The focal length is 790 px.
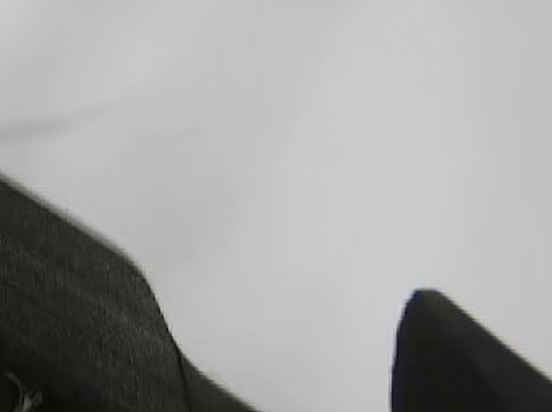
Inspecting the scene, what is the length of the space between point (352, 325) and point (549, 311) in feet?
0.25

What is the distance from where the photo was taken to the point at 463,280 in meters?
0.32

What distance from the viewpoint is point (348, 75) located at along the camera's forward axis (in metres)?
0.36

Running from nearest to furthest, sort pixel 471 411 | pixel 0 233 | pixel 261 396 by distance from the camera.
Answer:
pixel 471 411 → pixel 261 396 → pixel 0 233

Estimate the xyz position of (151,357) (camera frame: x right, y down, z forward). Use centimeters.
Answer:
(-16.5, 20.1, 104.3)

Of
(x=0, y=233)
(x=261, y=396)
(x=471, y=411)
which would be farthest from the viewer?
(x=0, y=233)

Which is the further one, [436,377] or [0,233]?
[0,233]

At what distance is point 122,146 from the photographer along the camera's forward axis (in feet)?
1.15

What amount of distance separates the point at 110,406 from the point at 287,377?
0.77m

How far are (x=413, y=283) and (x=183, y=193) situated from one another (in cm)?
10.4

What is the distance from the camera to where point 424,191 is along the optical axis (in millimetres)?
338

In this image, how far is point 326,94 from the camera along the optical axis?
1.172ft

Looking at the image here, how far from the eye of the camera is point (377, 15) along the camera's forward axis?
1.224ft

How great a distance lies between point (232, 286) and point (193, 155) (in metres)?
0.06

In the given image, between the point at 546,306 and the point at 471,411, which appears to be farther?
the point at 546,306

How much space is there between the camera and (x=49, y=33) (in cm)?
37.5

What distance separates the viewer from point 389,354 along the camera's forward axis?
0.31 meters

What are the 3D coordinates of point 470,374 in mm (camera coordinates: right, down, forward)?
(22, 20, 96)

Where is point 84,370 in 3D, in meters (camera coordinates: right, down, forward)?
(-0.252, 0.218, 1.036)

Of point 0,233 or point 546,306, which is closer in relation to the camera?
point 546,306

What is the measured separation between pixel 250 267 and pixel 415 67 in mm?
119

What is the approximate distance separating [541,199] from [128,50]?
0.19 m

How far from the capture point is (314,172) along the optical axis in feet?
1.12
